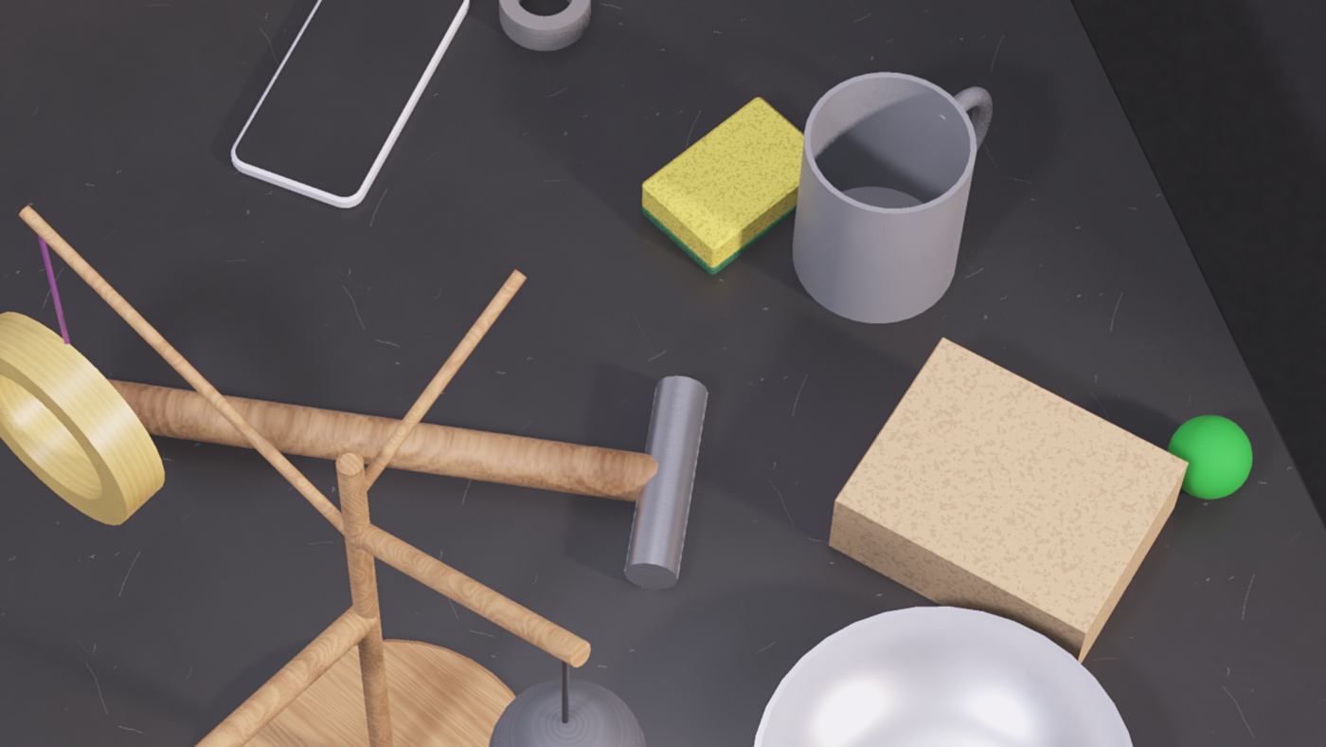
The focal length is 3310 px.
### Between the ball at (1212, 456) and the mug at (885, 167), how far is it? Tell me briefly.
roughly 0.8 ft

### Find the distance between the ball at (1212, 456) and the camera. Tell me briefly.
5.5 ft or so.

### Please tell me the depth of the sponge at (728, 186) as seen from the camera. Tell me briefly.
Maybe 5.8 ft.

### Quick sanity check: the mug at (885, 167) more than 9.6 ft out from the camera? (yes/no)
No

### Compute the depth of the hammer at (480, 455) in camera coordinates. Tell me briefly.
5.5 ft, roughly.

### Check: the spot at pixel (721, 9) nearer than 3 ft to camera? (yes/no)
No

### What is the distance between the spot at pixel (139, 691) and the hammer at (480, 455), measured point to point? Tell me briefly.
Best guess: 0.7 ft.

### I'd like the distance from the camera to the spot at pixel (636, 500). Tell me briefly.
Estimated at 5.5 ft.

